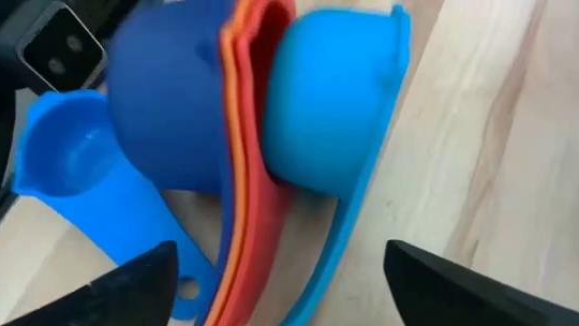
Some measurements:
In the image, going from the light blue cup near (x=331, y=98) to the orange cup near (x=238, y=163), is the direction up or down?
down

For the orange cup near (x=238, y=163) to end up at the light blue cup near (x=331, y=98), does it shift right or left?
right

